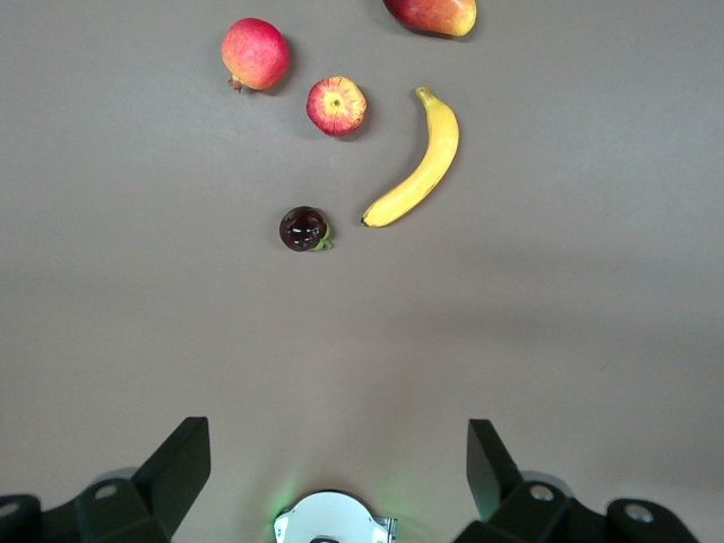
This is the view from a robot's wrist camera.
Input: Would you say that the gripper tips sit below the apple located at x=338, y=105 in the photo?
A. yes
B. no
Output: A
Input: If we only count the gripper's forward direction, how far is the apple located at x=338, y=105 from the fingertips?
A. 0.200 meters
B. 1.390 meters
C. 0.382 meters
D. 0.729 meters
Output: C
